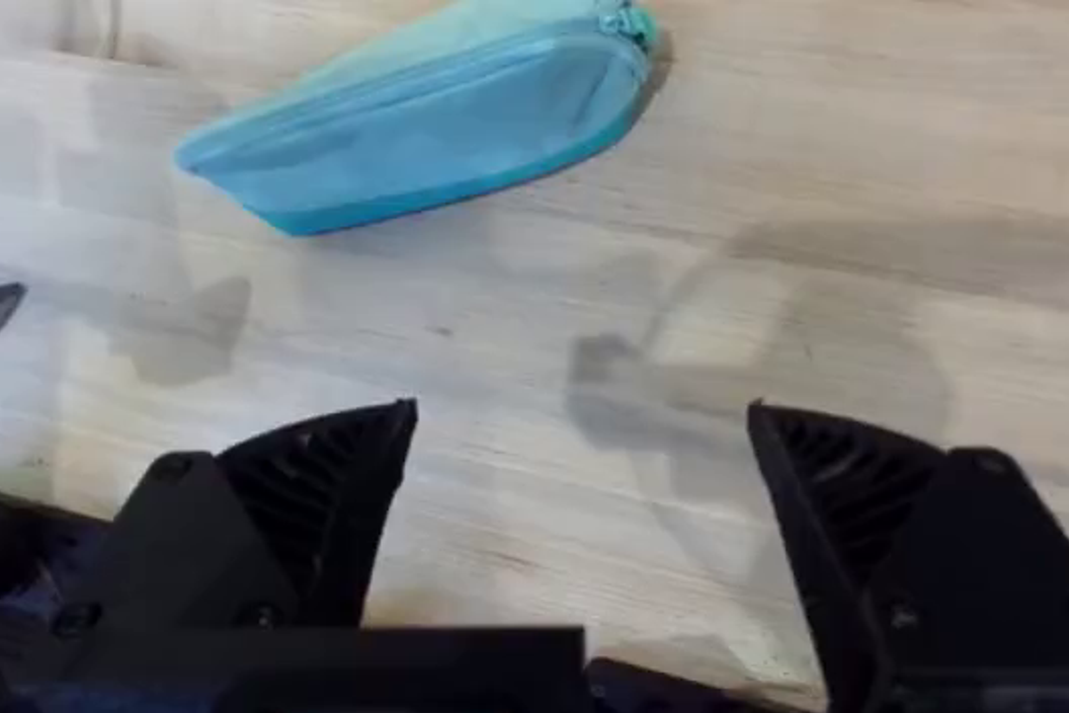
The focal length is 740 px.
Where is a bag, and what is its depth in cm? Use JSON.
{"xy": [482, 98], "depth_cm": 34.5}
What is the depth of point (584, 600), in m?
0.432
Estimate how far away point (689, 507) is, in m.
0.415
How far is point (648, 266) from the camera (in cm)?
40.5
